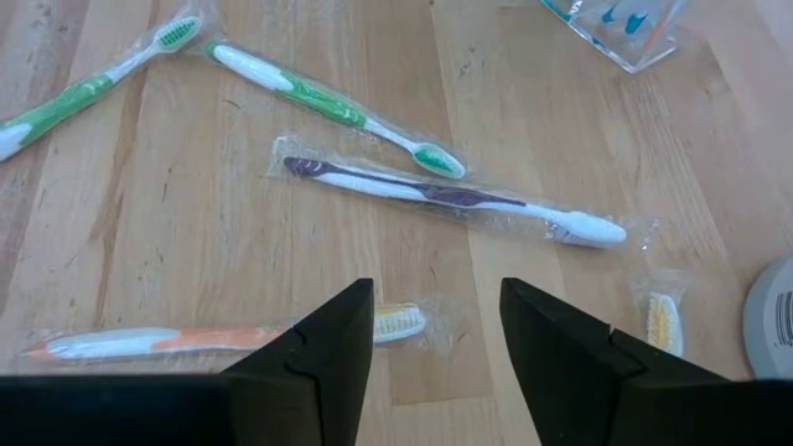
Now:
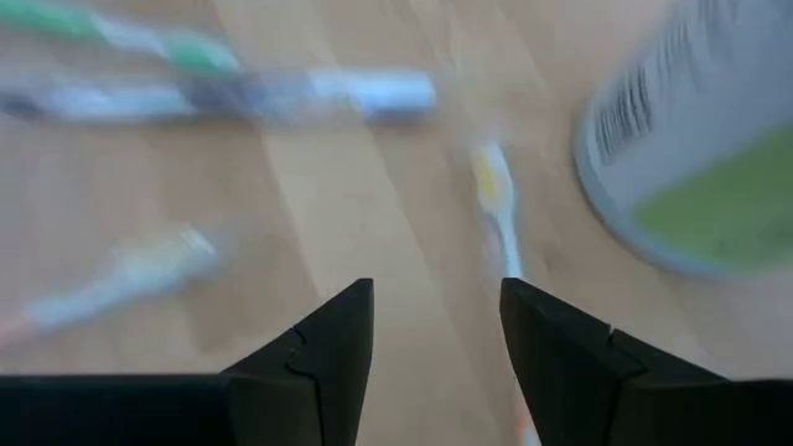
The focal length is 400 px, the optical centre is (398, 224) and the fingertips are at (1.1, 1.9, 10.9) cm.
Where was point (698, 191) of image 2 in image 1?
out of view
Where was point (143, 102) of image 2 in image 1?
[388, 186]
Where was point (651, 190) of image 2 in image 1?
out of view
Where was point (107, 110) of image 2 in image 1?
[361, 186]
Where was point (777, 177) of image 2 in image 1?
out of view
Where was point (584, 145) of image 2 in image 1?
[760, 319]
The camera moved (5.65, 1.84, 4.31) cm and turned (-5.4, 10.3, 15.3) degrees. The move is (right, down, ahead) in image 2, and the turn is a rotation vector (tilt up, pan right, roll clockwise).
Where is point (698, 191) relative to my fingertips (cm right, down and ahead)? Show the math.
Match in image 1: out of view, so can't triangulate
Estimated depth: about 12.9 cm
Right of the camera = (x - centre x) * depth / focal length = (698 - 398) * 12.9 / 400 = 9.7 cm
Down from the camera = (y - centre y) * depth / focal length = (191 - 224) * 12.9 / 400 = -1.1 cm
Offset = (right, down, depth) - fingertips = (9.7, -1.1, 12.9) - (1.1, 1.9, 10.9) = (8.6, -3.0, 2.0) cm
Is that point where the fingertips would close? no
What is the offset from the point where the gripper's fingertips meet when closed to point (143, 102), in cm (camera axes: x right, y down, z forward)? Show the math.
Match in image 1: (388, 186)
Lens distortion: small
With the camera's turn undone = (388, 186) rotated by (5.4, -10.3, -15.3) degrees = (300, 160)
Shift in x = 300 - 143 = 157 px
Pixels from centre = 300 - 398 = -98 px
Depth = (focal length * move right - pixels from centre * move ahead) / shift = (400 * 5.65 - (-98) * 4.31) / 157 = (2260 - (-422.38)) / 157 = 2682.38 / 157 = 17.1 cm
Right of the camera: about -11.1 cm
Down from the camera: about -5.3 cm
Offset = (right, down, depth) - fingertips = (-11.1, -5.3, 17.1) - (1.1, 1.9, 10.9) = (-12.2, -7.2, 6.2) cm
Is that point where the fingertips would close? no
